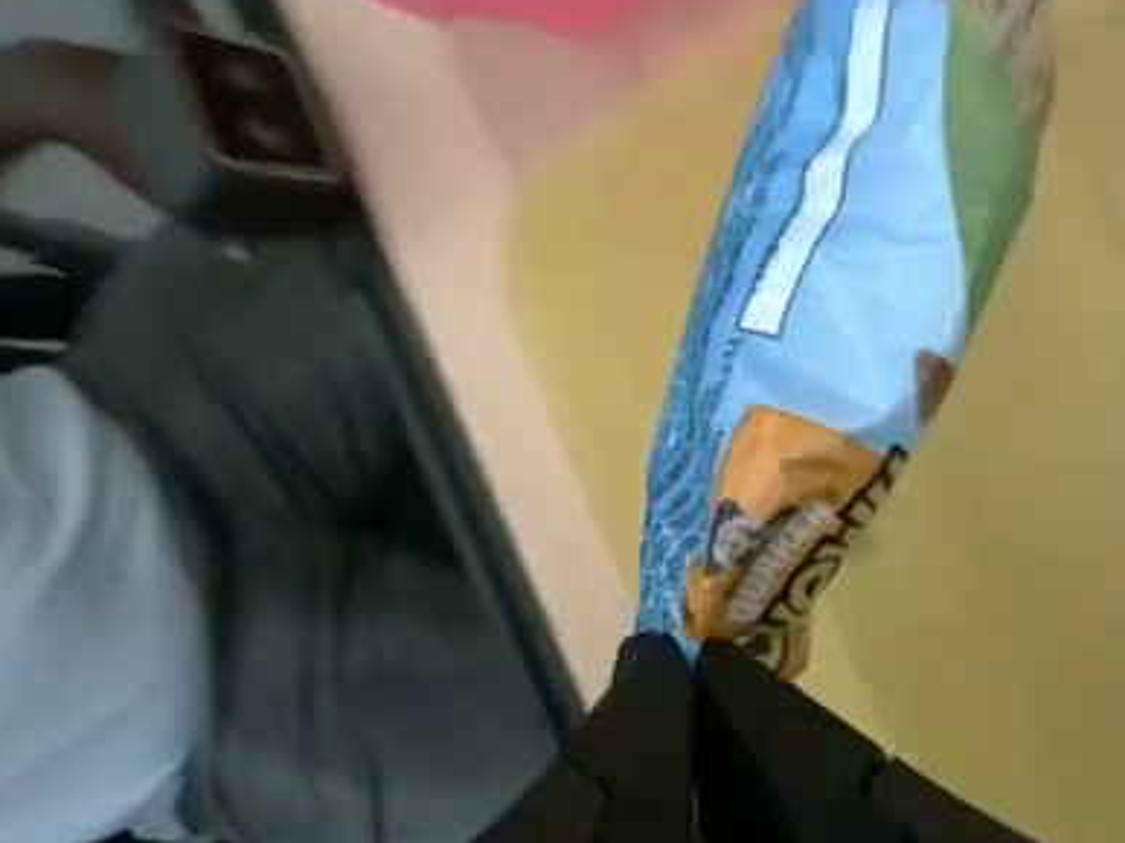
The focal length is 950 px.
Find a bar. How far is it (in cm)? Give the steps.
Pixel: (827, 335)
Edge pixels: (703, 263), (959, 351)
Size in pixels = √((959 - 703)² + (351 - 263)²) = 271 px
Physical size ≈ 3.2 cm
Distance from the camera = focal length · physical size / size in pixels = 950 · 3.2 / 271 = 11.2 cm
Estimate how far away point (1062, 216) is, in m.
0.182
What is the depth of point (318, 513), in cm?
69.0
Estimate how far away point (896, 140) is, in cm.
10.9
